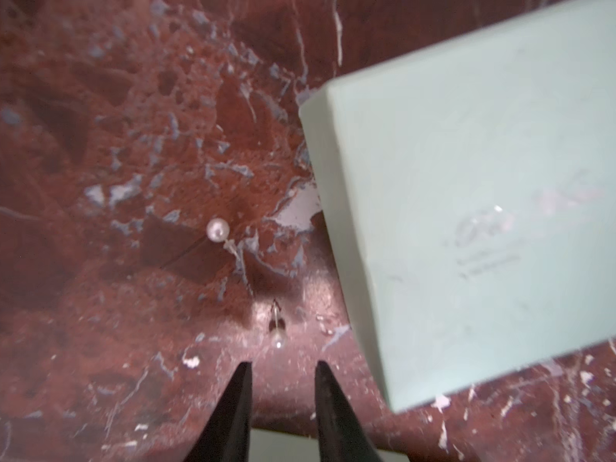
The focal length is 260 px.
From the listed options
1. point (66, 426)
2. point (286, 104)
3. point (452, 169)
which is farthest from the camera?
point (66, 426)

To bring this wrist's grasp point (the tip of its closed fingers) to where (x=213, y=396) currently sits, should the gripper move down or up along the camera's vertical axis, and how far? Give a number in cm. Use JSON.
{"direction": "down", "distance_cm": 2.1}

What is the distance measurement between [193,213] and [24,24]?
0.219ft

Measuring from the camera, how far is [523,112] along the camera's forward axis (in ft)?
0.21

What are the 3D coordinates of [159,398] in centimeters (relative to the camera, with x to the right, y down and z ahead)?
(-6.7, 7.0, 11.0)

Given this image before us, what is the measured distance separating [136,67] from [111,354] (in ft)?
0.33

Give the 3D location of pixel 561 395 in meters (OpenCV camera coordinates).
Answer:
(0.138, 0.085, 0.157)

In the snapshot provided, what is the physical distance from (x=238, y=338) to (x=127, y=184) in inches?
2.80

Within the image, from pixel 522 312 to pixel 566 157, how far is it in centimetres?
4.1

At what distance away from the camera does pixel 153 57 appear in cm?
7.4

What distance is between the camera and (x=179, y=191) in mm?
86

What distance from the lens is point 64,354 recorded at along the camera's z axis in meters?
0.10

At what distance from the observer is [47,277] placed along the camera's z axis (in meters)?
0.09

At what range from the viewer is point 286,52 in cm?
8.1

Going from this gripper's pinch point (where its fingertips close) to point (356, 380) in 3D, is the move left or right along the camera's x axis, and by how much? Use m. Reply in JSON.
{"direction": "right", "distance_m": 0.032}

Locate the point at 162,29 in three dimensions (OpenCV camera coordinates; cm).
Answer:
(-4.3, -5.6, 7.2)

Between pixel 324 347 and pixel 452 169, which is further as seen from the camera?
pixel 324 347

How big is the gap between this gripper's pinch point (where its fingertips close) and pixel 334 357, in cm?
3.3

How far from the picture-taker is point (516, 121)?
6.4 cm

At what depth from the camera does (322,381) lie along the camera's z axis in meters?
0.08

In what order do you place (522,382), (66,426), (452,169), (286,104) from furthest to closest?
(522,382) > (66,426) > (286,104) > (452,169)

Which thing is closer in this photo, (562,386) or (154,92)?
(154,92)

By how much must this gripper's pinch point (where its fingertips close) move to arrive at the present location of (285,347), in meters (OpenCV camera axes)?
(-0.001, -0.002, 0.019)

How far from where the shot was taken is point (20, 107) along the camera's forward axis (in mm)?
70

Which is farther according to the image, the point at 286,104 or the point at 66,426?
the point at 66,426

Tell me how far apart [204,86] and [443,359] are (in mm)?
107

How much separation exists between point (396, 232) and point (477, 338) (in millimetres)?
43
